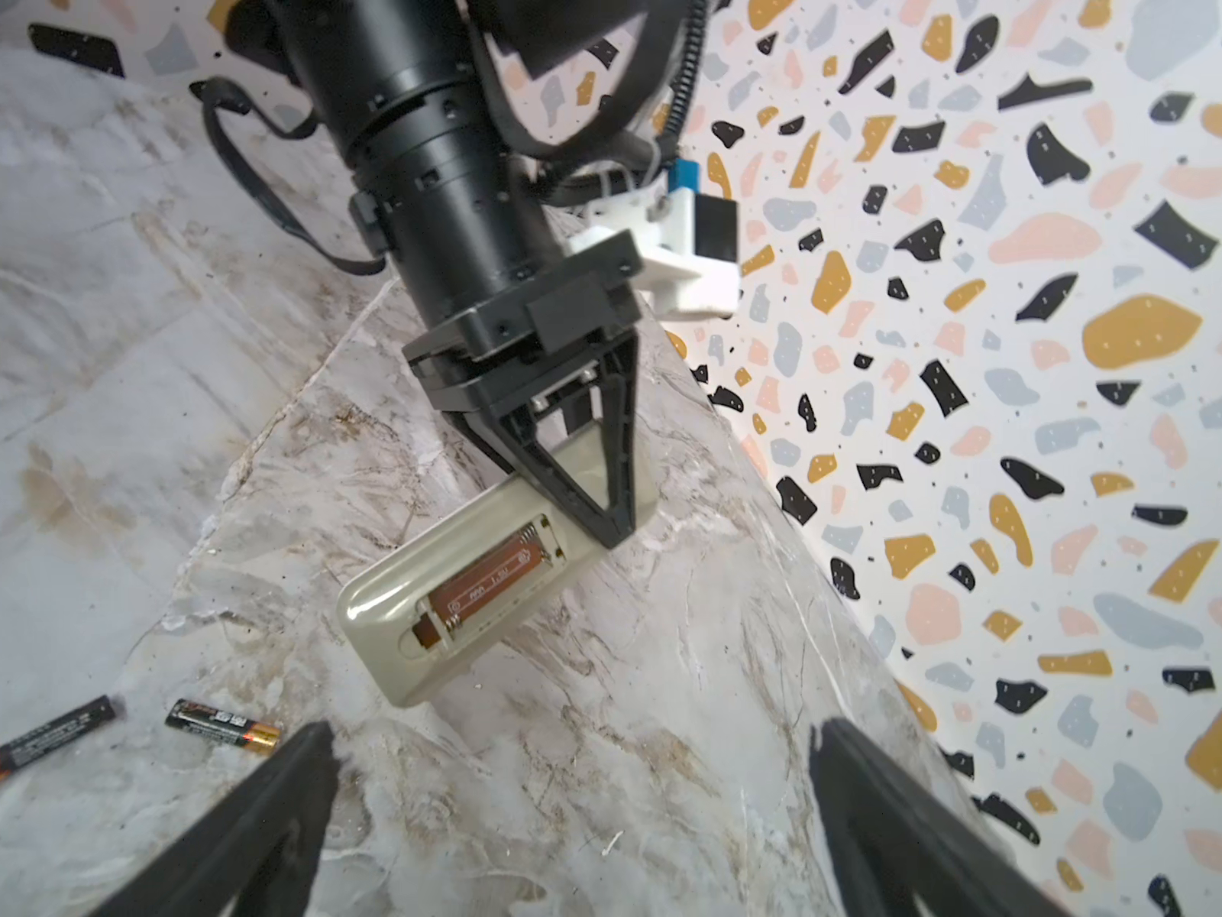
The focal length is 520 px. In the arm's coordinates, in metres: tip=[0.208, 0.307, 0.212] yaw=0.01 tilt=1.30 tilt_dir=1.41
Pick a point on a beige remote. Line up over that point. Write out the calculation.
Beige remote: at (412, 635)
Going straight down, the gripper lands at: (325, 892)
Error right in the picture: about -0.013 m (measured in the arm's xy plane; from this camera angle, the point appears right of the landing spot)
Error up in the picture: about 0.053 m
Picture right, in the arm's axes = (cos(yaw), sin(yaw)) = (cos(0.01), sin(0.01)) = (1.000, 0.010)
Picture up, in the arm's axes = (-sin(yaw), cos(yaw)) = (-0.010, 1.000)
Move = error right * picture right + error up * picture up = -0.013 * (1.000, 0.010) + 0.053 * (-0.010, 1.000) = (-0.014, 0.053) m
Target = tip + move = (0.208, 0.307) + (-0.014, 0.053) = (0.194, 0.360) m
Length of the move = sqrt((-0.014)^2 + 0.053^2) = 0.055 m
Lined up to begin with (within 0.02 m)? 0.055 >= 0.02, so no
